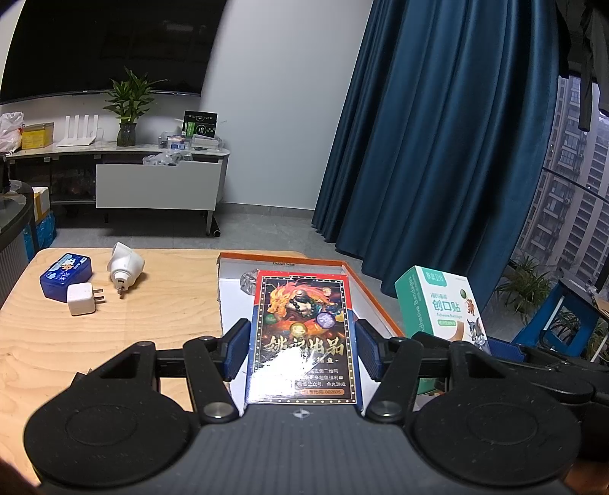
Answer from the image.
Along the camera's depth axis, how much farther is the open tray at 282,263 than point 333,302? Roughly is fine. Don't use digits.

thirty-two centimetres

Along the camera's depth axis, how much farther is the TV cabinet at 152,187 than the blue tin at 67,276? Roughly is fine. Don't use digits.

eighty-two centimetres

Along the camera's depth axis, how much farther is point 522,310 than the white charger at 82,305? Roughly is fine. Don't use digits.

one hundred nineteen centimetres

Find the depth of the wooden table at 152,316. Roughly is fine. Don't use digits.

thirty-four centimetres

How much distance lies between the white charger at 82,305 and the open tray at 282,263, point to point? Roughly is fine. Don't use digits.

thirty-three centimetres

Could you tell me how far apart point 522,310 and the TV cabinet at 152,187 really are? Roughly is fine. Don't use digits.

two hundred twenty-nine centimetres

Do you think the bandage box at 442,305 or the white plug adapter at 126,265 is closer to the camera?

the bandage box

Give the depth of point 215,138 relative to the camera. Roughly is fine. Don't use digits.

one hundred forty-three centimetres

